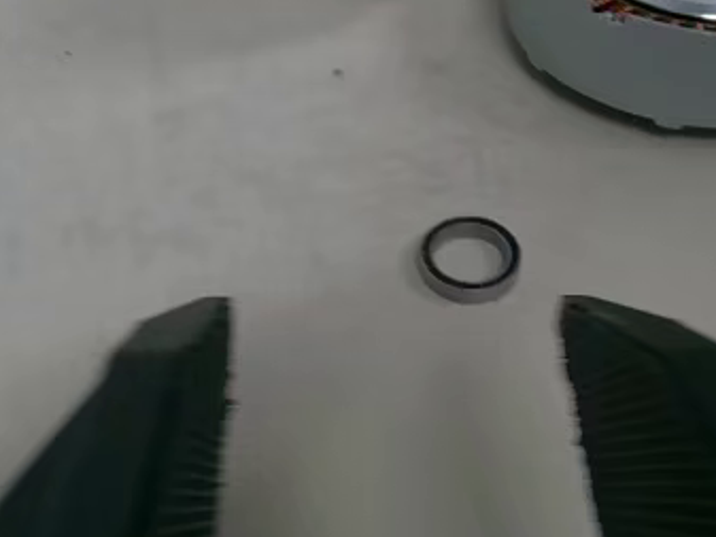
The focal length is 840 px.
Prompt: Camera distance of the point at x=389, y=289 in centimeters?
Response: 16.8

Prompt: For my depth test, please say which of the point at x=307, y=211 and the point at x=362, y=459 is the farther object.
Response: point at x=307, y=211

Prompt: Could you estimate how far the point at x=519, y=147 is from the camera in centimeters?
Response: 19.2

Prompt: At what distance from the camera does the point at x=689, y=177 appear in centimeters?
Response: 18.4

